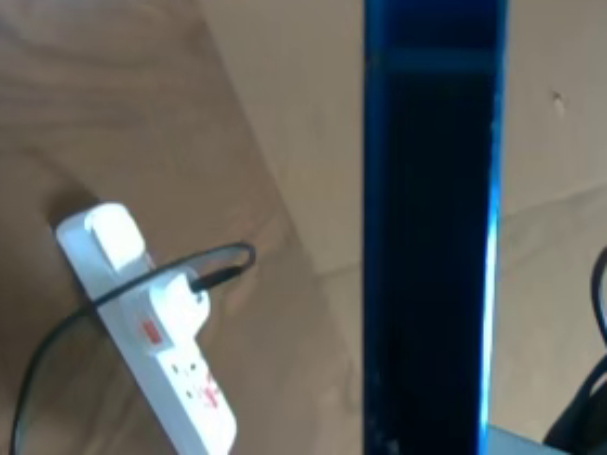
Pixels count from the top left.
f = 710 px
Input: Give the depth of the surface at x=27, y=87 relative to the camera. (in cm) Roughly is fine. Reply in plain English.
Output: In this image, the depth of the surface at x=27, y=87 is roughly 54 cm.
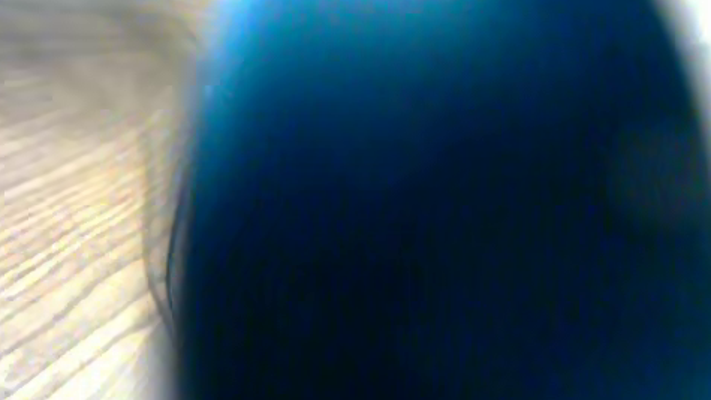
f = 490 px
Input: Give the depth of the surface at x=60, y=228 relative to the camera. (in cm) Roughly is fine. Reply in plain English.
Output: In this image, the depth of the surface at x=60, y=228 is roughly 31 cm.
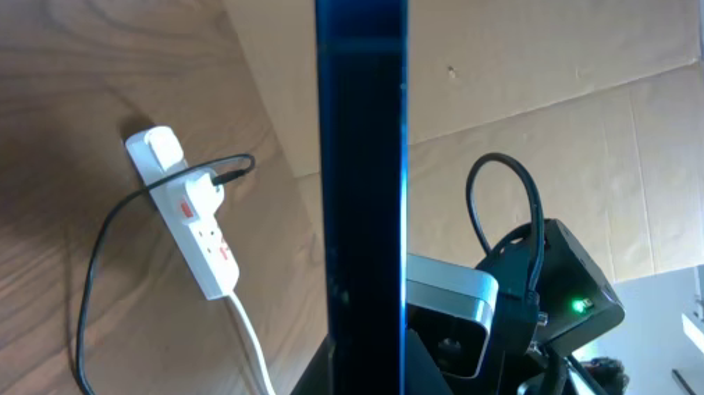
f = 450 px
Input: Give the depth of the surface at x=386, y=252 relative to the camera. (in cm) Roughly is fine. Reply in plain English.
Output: In this image, the depth of the surface at x=386, y=252 is roughly 6 cm.
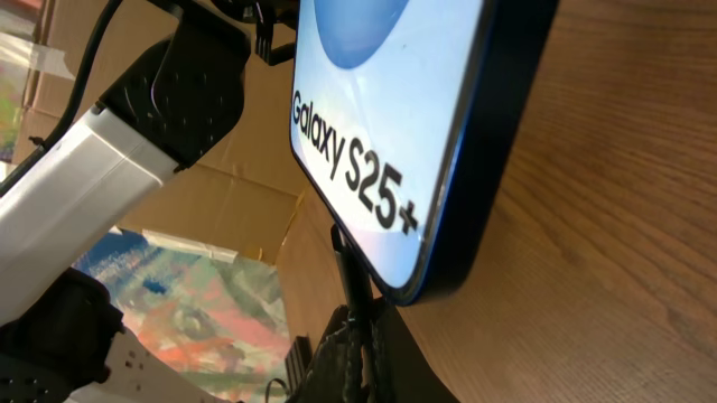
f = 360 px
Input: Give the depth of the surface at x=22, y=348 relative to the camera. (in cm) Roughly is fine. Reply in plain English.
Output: In this image, the depth of the surface at x=22, y=348 is roughly 29 cm.
